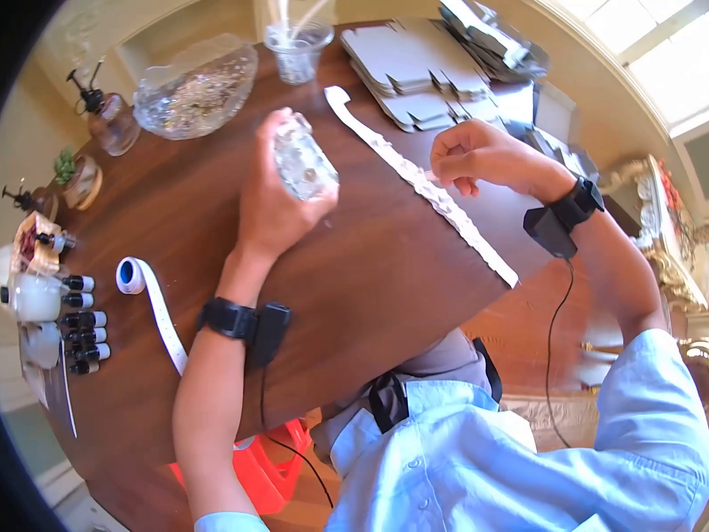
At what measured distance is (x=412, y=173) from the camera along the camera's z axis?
35.4 centimetres

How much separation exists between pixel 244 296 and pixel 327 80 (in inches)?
13.51

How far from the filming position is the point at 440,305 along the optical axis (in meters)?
0.342

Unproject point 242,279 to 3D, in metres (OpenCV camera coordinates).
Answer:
(-0.116, 0.014, 0.265)

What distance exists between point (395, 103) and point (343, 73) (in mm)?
105

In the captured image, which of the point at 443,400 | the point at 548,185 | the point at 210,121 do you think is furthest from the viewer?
the point at 443,400

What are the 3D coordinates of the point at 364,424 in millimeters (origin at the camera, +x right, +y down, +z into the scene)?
(9, 256, 389)

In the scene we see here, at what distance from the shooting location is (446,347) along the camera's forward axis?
0.440m

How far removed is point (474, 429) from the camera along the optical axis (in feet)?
0.931

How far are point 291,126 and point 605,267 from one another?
379 millimetres

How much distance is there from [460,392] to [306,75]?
0.570 meters

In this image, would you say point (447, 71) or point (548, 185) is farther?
point (447, 71)

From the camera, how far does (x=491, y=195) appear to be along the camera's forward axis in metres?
1.042

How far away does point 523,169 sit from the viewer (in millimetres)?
208

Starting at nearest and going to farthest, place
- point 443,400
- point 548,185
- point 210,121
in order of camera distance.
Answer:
point 548,185 → point 210,121 → point 443,400

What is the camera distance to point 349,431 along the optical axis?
0.391 meters

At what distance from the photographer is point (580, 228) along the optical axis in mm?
212

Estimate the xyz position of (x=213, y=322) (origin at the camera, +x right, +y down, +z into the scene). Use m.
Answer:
(-0.148, 0.058, 0.253)

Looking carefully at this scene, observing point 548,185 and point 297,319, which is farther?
point 297,319

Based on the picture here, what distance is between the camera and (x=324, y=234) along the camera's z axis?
13.03 inches

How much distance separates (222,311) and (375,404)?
283 mm

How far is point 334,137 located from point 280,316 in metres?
0.244
